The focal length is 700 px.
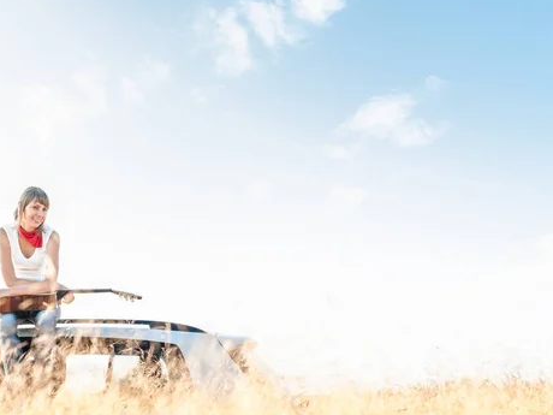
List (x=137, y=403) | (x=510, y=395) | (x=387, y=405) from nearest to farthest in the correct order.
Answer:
(x=137, y=403) < (x=387, y=405) < (x=510, y=395)

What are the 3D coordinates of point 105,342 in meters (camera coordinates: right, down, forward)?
(-1.05, 0.82, 4.20)

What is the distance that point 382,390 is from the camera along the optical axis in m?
5.19

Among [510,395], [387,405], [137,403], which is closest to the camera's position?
[137,403]

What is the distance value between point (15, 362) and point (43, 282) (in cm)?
61

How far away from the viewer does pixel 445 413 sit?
4.69 meters

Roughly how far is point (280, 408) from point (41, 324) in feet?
5.52

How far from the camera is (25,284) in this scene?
466cm

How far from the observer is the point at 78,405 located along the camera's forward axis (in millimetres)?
3945

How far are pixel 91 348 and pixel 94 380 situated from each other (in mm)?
201

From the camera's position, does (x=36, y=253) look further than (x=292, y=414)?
Yes

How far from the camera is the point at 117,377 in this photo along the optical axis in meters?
4.16

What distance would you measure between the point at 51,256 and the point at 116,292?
21.0 inches

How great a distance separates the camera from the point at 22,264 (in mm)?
4841

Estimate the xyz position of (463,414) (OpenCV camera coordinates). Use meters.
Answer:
(1.22, 1.36, 4.62)

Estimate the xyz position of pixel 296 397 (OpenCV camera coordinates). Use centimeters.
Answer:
(12, 111, 408)

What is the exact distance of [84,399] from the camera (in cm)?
401

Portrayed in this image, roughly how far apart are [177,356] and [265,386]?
55 centimetres

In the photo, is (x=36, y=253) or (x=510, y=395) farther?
(x=510, y=395)

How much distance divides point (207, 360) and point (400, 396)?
6.74 feet

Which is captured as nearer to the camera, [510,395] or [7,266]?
[7,266]

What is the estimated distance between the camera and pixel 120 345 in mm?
4206

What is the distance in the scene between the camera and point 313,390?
173 inches
